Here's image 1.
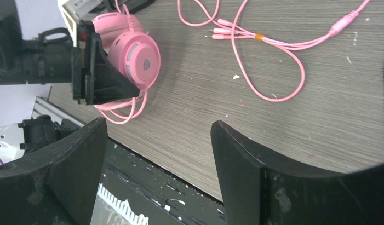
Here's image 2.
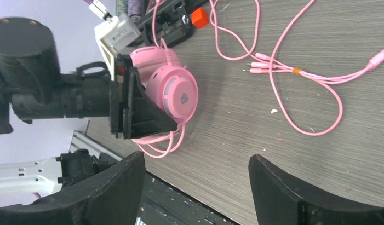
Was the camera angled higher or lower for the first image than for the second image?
lower
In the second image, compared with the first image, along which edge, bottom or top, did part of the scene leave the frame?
bottom
